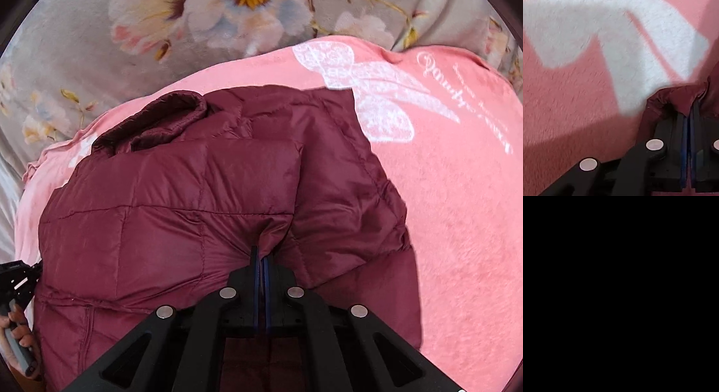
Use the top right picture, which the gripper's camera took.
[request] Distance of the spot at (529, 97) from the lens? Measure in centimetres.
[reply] ~9 cm.
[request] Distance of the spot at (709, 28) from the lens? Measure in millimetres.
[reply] ~138 mm.
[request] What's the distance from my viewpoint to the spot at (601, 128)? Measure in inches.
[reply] ~4 in.
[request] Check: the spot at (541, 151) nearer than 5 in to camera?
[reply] Yes.
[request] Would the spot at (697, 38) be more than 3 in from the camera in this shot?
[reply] Yes.
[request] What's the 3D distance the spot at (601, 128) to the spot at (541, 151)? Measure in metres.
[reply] ~0.03 m.
